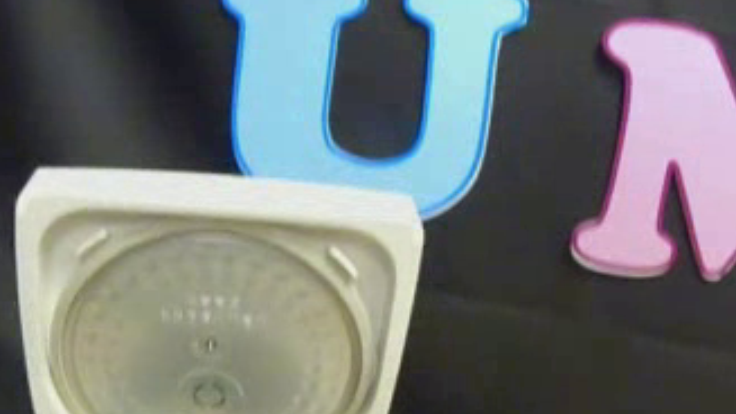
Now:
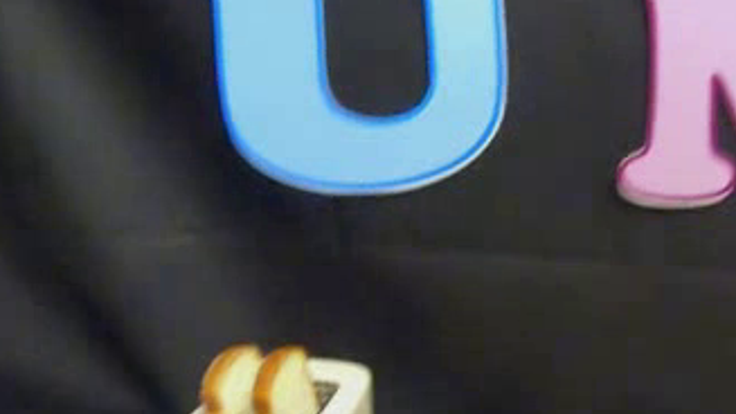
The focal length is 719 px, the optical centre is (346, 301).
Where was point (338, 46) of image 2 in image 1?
[343, 90]
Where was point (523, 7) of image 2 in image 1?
[513, 79]
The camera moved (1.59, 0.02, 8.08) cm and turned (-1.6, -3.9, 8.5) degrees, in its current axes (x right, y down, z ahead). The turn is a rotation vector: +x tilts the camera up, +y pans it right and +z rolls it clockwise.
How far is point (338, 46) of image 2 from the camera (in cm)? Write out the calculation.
Match in image 1: (343, 90)
Lens distortion: too large to triangulate
Estimated depth ≈ 65.3 cm
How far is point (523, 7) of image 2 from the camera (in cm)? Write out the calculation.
Match in image 1: (513, 79)
Lens distortion: too large to triangulate
Estimated depth ≈ 60.0 cm
